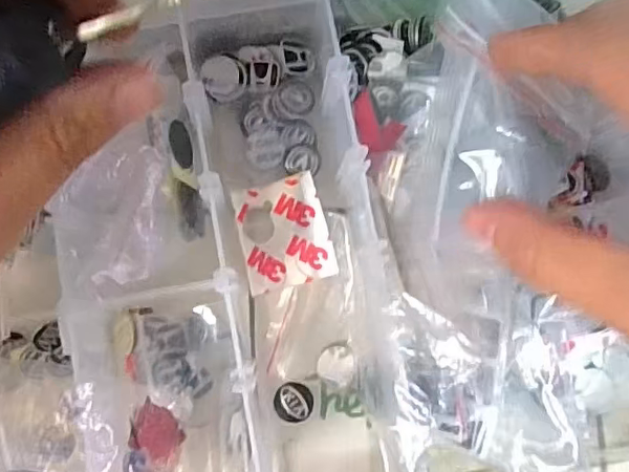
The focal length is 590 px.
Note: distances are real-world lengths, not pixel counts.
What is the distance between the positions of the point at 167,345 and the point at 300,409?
0.050 m

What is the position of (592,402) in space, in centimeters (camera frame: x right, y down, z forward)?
(9.5, 5.7, 20.7)

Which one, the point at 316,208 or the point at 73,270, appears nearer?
the point at 73,270

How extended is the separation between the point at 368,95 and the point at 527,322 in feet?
0.298

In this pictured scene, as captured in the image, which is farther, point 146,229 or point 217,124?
point 217,124

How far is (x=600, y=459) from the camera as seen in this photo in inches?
8.07

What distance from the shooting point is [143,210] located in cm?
18.1

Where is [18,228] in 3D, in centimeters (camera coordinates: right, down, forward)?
(-5.6, -0.2, 10.8)

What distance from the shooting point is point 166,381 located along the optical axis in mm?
193

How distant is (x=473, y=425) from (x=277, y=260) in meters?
0.080

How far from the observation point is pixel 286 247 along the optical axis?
19.8cm

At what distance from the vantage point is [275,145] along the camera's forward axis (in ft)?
0.676

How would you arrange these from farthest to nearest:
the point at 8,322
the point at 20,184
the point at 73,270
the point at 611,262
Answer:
the point at 8,322 → the point at 73,270 → the point at 611,262 → the point at 20,184

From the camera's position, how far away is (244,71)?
0.677 feet

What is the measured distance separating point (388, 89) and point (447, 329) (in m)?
0.090

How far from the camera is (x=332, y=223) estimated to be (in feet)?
0.640

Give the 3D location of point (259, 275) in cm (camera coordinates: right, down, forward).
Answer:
(-1.8, 1.3, 19.3)

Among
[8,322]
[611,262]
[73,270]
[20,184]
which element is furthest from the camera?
[8,322]

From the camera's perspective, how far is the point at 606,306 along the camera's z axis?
0.466 ft

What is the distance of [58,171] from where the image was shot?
11.4cm

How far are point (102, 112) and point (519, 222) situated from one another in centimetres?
11.0

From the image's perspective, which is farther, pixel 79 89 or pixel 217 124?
pixel 217 124

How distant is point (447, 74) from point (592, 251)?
69 millimetres
